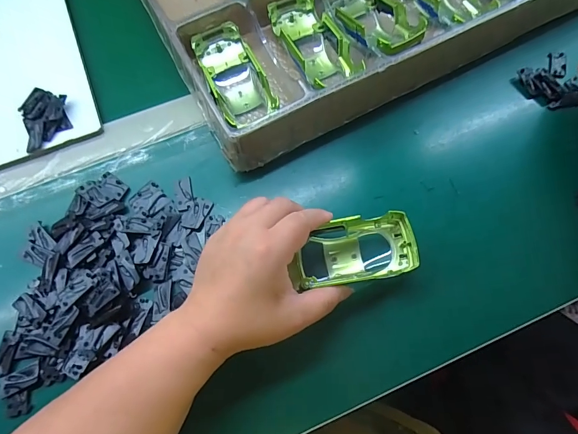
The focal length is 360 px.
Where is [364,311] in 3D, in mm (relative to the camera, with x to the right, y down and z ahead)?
(66, 82, 313)

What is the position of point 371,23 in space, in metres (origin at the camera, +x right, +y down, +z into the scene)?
(0.093, -0.218, 0.406)

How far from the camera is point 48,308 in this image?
307 millimetres

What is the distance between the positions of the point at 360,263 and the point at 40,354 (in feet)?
0.915

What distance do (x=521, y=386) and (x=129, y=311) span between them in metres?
0.527

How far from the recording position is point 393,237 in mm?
317

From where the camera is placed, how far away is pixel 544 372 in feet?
1.670

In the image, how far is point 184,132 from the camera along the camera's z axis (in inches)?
14.80

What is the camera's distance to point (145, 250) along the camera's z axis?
321mm

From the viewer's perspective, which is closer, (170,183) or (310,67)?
(170,183)

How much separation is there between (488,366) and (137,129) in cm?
56.6

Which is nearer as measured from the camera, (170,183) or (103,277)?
(103,277)

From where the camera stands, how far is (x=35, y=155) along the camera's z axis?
14.02 inches

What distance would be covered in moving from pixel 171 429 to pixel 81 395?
6.6cm

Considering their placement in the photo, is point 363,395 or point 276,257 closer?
point 276,257

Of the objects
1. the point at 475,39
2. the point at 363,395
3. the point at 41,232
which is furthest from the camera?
the point at 475,39

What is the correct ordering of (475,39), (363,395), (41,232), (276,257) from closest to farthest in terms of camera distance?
(276,257) → (363,395) → (41,232) → (475,39)

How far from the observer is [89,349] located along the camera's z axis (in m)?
0.293

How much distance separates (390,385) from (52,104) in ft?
1.364

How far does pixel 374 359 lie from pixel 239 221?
0.159m

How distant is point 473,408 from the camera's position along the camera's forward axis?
517 millimetres

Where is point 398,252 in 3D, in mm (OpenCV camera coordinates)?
(96, 31, 314)

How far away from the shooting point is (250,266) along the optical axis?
0.250m
